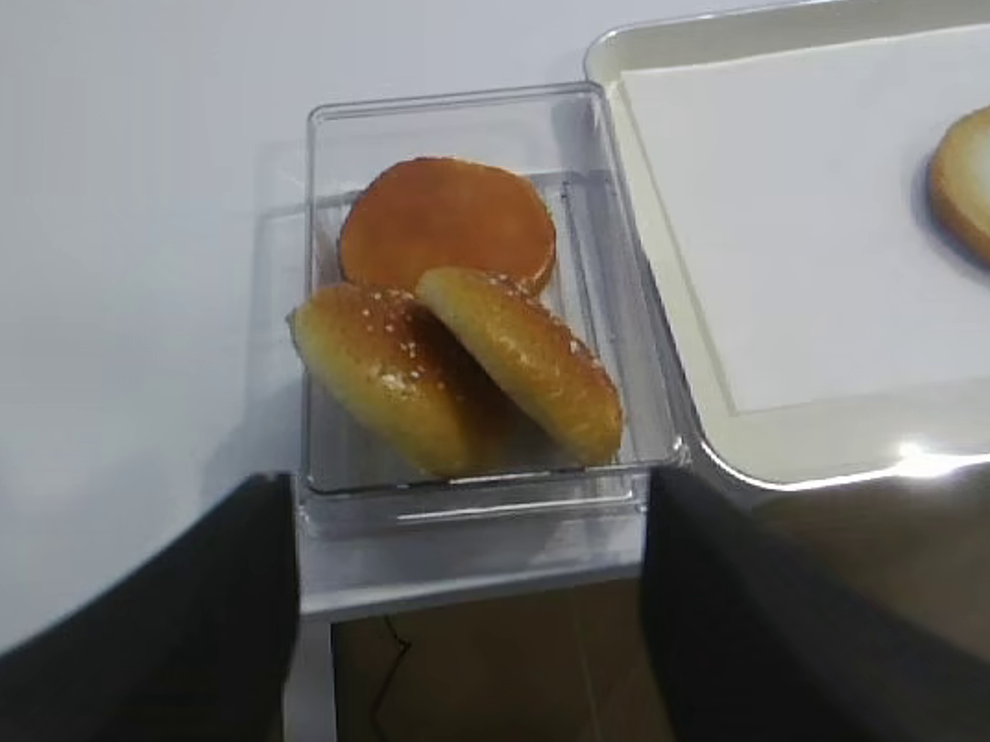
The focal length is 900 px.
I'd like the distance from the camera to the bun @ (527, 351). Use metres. 0.292
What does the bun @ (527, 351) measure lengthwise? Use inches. 3.4
